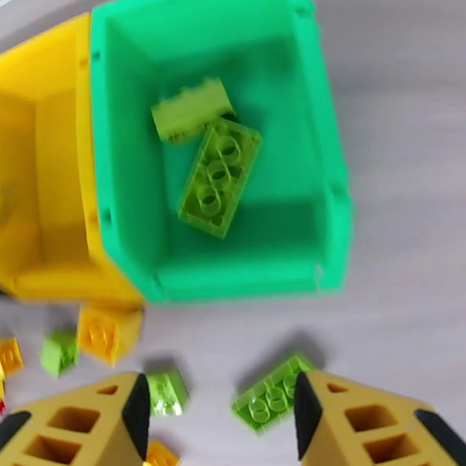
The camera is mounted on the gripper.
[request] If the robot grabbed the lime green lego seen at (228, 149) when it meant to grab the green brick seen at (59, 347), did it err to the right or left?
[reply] Right
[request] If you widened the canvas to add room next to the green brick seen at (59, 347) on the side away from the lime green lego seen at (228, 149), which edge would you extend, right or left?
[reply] Left
